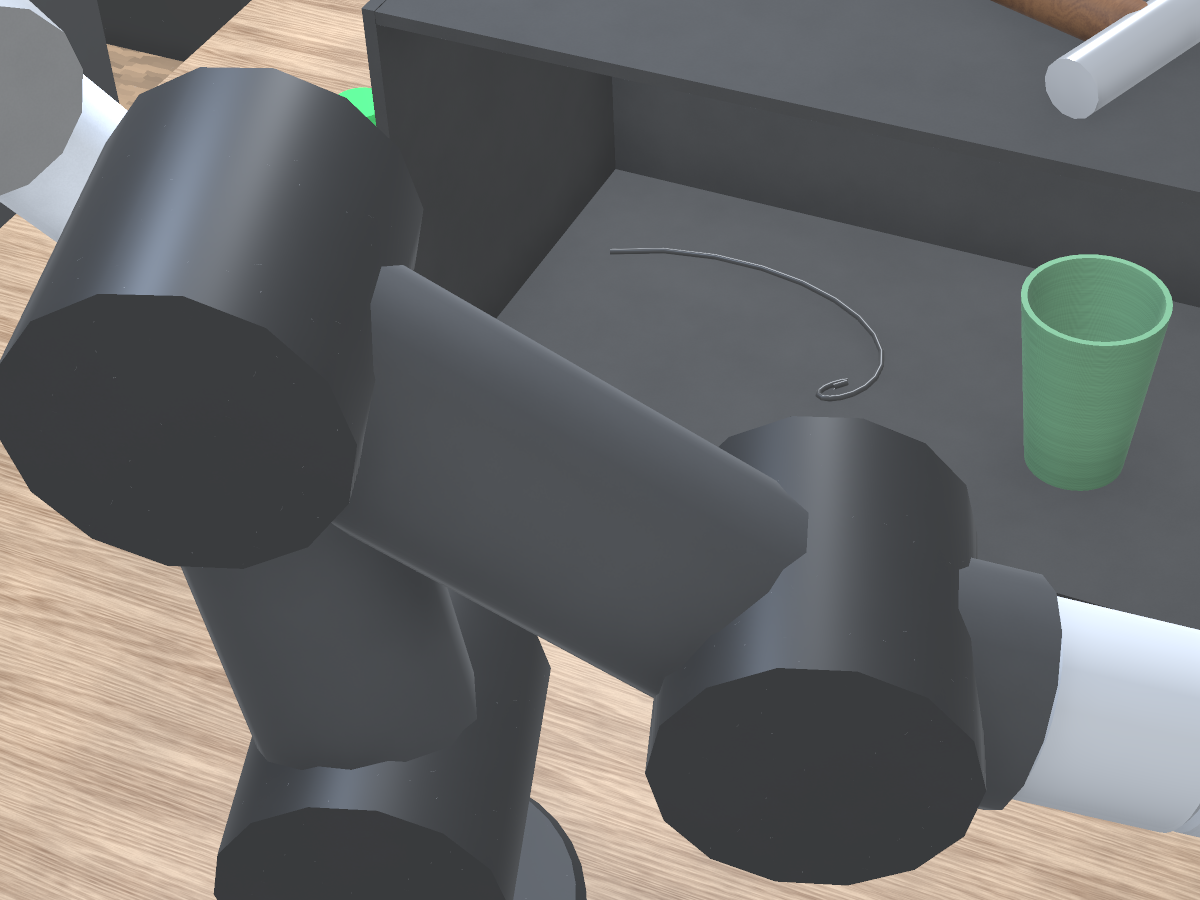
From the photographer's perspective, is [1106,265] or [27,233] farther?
[27,233]

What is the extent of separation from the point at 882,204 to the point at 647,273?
0.458ft

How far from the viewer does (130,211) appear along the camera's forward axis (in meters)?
0.63

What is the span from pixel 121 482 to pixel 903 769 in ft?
0.85

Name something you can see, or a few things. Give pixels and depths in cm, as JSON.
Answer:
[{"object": "cup", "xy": [1084, 376], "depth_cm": 101.9}]

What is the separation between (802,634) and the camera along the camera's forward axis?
67.2 cm

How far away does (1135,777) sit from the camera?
0.72m

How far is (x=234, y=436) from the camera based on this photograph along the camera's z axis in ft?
2.08

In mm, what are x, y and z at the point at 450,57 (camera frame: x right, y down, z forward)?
(-73, -193, 1065)

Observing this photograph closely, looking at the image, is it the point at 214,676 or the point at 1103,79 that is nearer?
the point at 1103,79

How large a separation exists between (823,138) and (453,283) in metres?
0.24

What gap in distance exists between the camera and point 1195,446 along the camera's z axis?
109.9 centimetres

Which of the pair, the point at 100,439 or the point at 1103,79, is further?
the point at 1103,79

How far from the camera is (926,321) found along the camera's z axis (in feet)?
3.88

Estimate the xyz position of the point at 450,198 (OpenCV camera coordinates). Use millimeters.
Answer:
(-76, -128, 1106)

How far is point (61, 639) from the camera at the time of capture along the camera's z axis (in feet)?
3.40

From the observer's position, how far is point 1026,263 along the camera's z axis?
121.4 cm

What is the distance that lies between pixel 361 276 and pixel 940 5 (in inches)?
16.33
